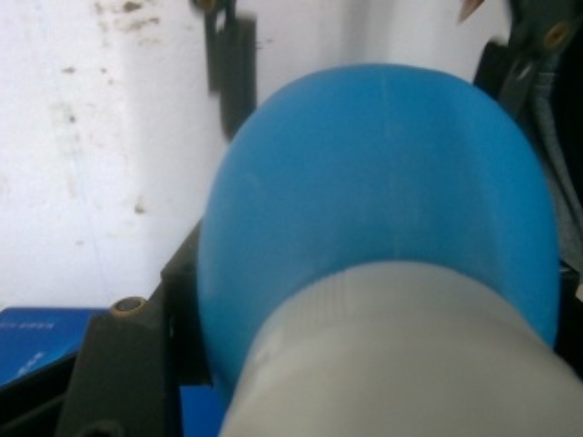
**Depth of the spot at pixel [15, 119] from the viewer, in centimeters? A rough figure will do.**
28 cm

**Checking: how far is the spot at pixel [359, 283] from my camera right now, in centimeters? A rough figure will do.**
7 cm

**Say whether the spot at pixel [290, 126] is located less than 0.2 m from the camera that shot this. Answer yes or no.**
yes

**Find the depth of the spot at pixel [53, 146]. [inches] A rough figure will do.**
11 in

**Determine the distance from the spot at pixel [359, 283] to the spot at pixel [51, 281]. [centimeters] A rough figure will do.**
33 cm

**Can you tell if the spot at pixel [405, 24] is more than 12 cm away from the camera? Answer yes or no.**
yes

